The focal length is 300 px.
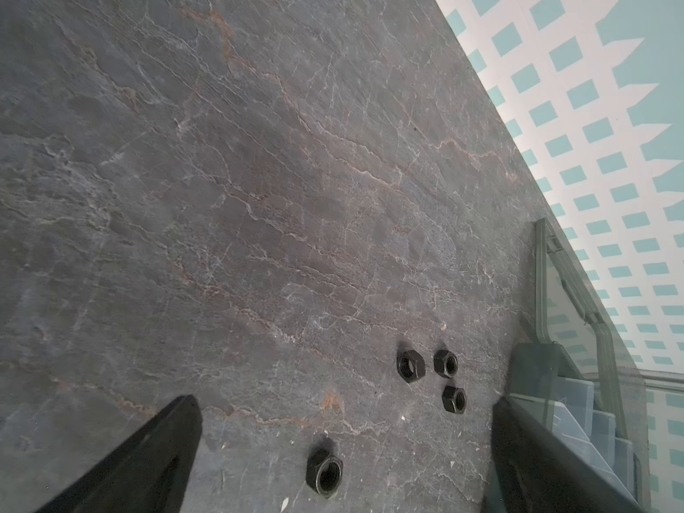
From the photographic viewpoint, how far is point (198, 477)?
158mm

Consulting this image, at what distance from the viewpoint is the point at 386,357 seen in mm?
245

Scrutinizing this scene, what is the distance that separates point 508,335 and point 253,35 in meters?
0.392

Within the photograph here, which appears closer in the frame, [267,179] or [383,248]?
[267,179]

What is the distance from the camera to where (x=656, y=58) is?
355 mm

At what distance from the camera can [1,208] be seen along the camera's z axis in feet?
0.418

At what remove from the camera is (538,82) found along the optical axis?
42.5cm

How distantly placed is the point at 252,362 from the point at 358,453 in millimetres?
104

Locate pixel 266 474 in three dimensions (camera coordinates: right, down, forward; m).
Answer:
(-0.045, 0.120, 0.178)

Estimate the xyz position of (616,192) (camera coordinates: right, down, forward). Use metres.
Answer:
(0.454, -0.099, 0.482)

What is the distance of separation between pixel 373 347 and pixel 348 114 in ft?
0.615

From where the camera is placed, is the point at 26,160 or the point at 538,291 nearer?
the point at 26,160

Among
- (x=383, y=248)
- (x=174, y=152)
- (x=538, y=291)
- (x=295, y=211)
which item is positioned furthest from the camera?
(x=538, y=291)

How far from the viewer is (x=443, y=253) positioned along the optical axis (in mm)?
309

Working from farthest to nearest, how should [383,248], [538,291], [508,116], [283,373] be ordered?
[508,116] → [538,291] → [383,248] → [283,373]

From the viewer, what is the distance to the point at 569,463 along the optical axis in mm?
69

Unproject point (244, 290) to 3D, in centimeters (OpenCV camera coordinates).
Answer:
(-6.1, 2.0, 18.4)

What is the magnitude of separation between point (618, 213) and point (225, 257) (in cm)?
64.1

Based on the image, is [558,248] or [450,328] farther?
[558,248]

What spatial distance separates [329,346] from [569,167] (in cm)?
51.8

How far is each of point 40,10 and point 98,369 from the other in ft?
0.551

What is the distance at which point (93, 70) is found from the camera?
15.2 centimetres

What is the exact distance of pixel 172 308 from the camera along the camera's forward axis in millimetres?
160
